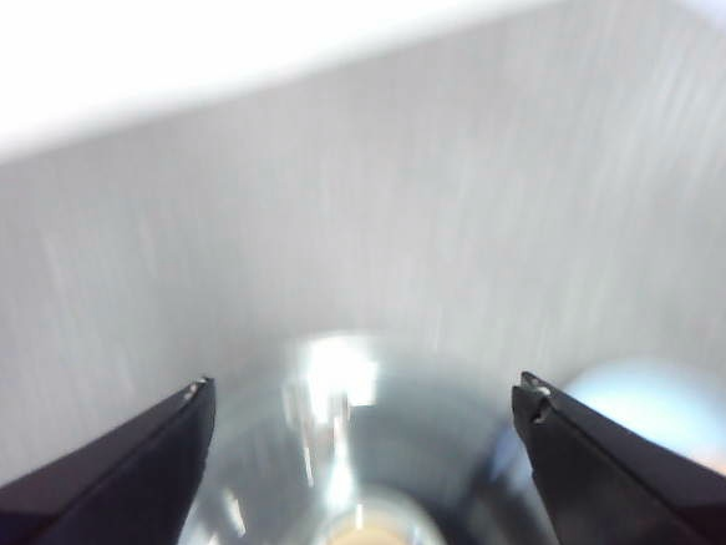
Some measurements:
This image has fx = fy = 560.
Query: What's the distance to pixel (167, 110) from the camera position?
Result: Depth: 691 millimeters.
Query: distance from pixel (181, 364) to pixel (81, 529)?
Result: That's roughly 435 millimeters.
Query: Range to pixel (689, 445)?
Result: Approximately 454 millimeters.
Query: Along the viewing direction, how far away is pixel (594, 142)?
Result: I'd say 699 millimeters.
